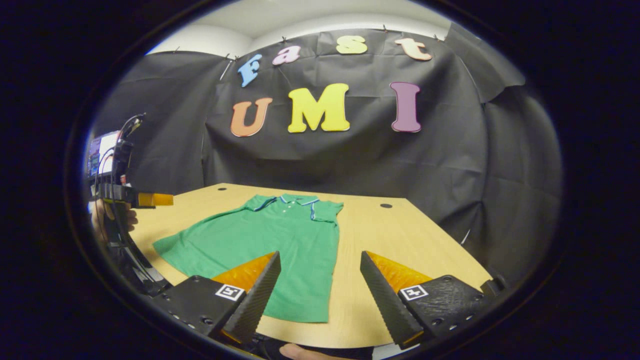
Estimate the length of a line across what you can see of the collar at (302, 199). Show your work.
Real span ≈ 16.7 cm
Endpoints: (279, 198), (317, 201)
Apparent span = √((317 - 279)² + (201 - 198)²) = 38 px
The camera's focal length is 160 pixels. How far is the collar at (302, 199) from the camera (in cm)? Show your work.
Distance from the camera = focal length × real span / apparent span = 160 × 16.7 / 38 = 70.3 cm
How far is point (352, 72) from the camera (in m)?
0.672
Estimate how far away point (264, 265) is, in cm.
11.0
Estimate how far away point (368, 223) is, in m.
0.477
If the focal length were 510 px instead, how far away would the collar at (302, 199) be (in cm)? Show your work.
Distance from the camera = focal length × real span / apparent span = 510 × 16.7 / 38 = 224.1 cm
